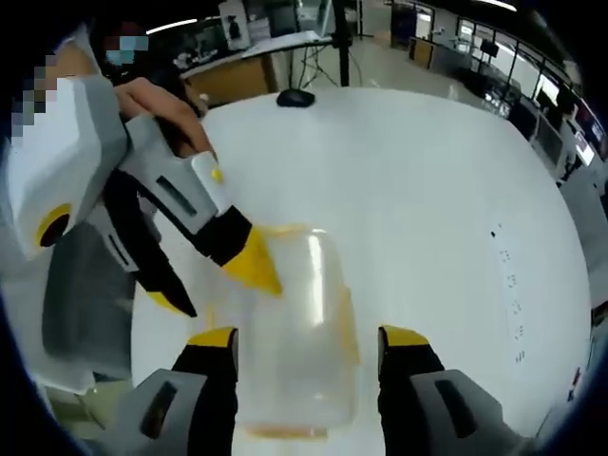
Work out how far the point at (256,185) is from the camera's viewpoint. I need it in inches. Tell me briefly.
Looking through the camera, the point at (256,185) is about 11.8 inches away.
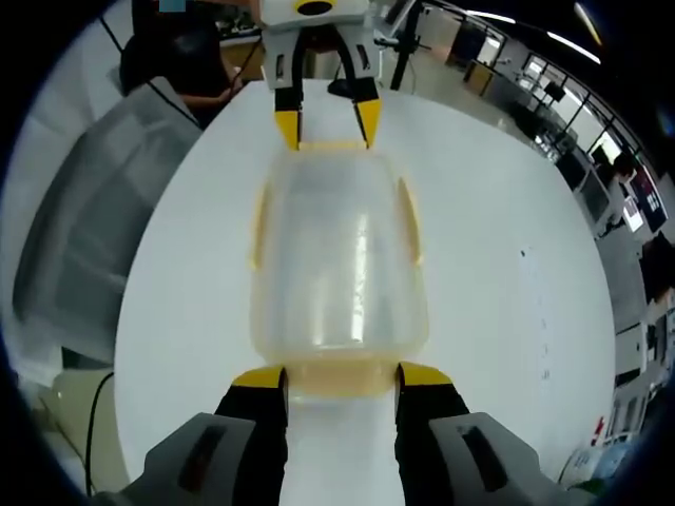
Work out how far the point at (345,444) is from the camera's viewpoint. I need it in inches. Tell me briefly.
Looking through the camera, the point at (345,444) is about 6.3 inches away.
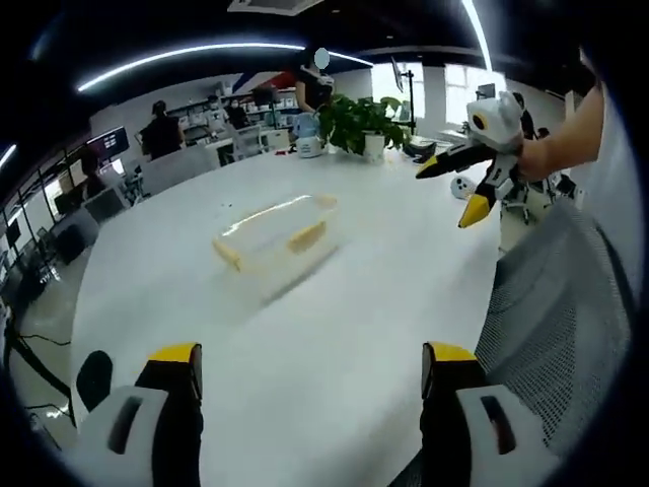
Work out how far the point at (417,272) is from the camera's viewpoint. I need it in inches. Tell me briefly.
Looking through the camera, the point at (417,272) is about 11.3 inches away.
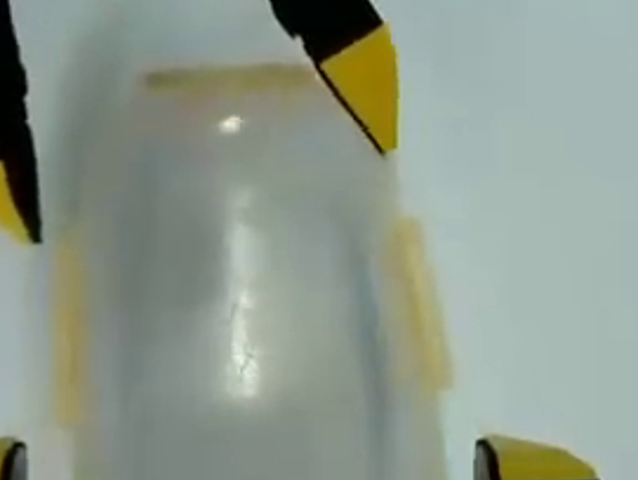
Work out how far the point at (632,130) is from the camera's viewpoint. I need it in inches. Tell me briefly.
Looking through the camera, the point at (632,130) is about 11.3 inches away.
